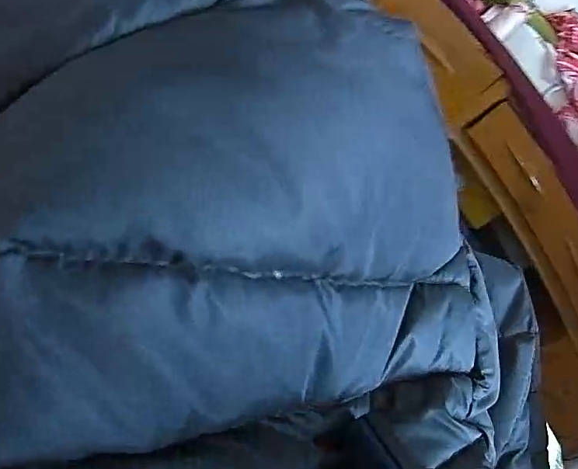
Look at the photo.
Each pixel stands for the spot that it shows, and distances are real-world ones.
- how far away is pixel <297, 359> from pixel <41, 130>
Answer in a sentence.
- Pixel <41, 130> and pixel <297, 359> sit about 0.060 m from each other.
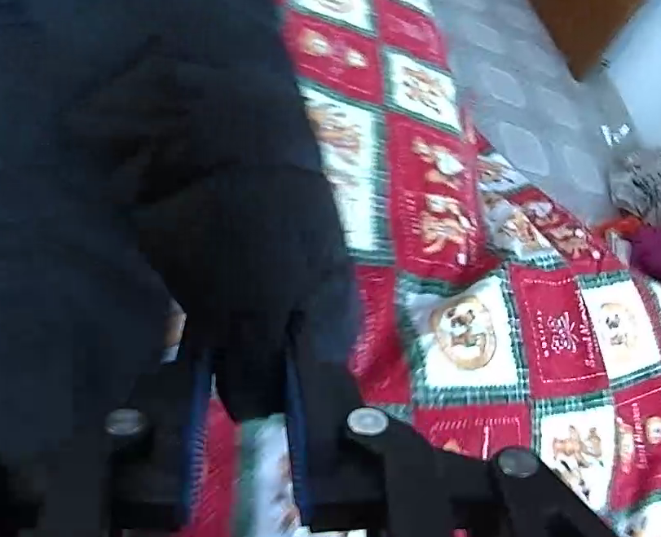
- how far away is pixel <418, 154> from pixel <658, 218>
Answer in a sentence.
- Pixel <658, 218> and pixel <418, 154> sit about 1.440 m from each other.
